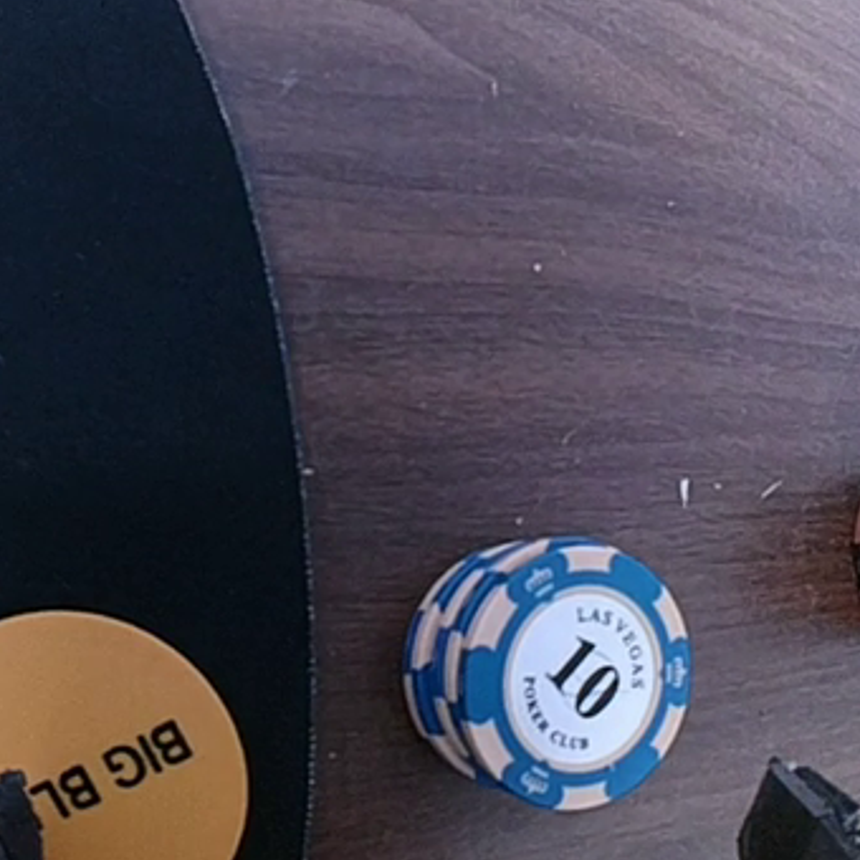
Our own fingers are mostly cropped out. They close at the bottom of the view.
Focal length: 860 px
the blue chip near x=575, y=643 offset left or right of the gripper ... 25 mm right
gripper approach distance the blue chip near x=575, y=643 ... 31 mm
